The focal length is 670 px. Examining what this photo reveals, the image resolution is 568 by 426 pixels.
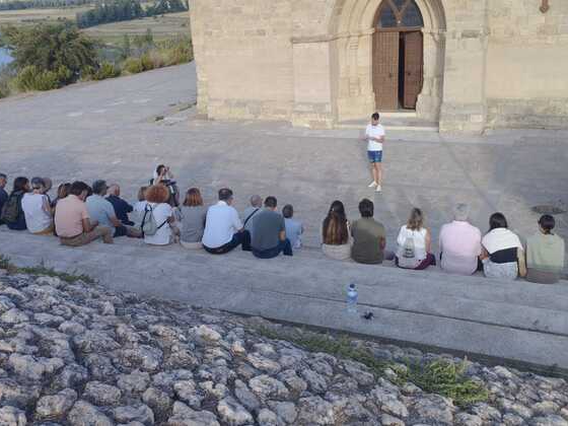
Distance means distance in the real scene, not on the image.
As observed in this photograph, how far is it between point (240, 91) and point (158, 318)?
1376 cm

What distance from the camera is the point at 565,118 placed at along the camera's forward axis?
15.1 meters

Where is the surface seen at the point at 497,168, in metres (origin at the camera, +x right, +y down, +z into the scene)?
(3.98, -0.82, 12.57)

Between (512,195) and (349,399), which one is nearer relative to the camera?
(349,399)

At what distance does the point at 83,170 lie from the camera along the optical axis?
14118 mm

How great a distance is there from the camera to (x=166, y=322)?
196 inches

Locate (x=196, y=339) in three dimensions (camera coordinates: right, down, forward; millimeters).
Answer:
(-605, 871, 4624)

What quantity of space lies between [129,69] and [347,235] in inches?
1069

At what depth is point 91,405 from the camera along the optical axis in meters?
3.62

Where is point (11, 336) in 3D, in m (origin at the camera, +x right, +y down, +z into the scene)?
(-1.73, 0.78, 4.25)

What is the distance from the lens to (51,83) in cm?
2878

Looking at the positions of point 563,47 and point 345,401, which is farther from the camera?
point 563,47

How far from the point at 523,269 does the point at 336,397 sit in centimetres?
385

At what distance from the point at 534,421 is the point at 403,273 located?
3.02 metres

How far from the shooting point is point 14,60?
32.7 m

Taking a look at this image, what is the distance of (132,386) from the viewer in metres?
3.87

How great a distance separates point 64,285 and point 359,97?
1289 cm

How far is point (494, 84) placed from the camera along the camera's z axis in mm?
15553

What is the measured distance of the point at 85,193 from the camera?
8836 millimetres

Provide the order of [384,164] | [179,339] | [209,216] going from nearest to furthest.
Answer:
[179,339], [209,216], [384,164]

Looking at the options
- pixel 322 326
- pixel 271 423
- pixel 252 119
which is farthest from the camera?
pixel 252 119

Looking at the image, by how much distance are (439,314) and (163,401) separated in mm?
2774

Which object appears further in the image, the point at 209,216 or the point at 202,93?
the point at 202,93
